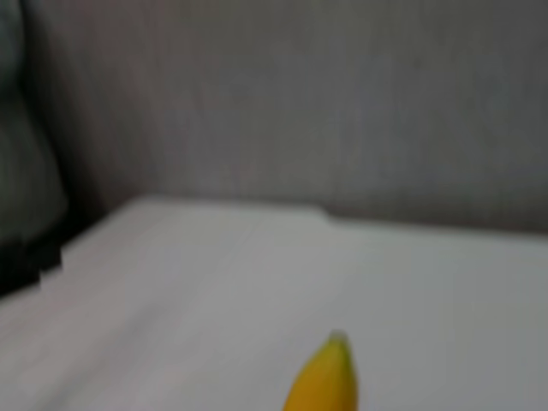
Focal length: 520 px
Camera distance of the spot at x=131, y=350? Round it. about 49 centimeters
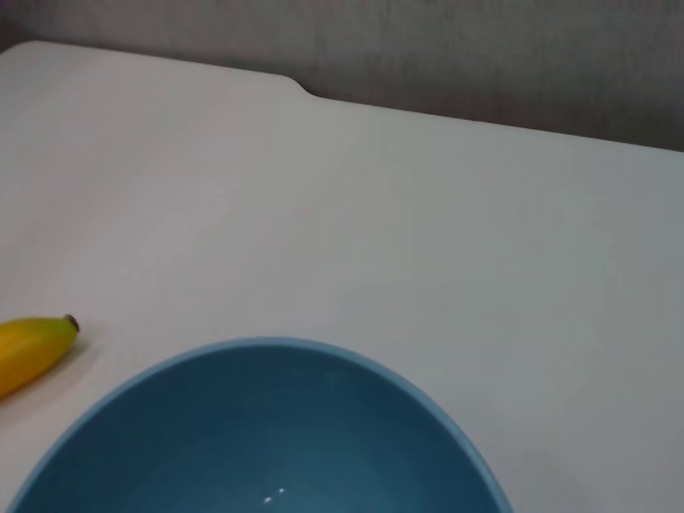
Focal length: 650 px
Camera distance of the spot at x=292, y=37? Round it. about 54 centimeters
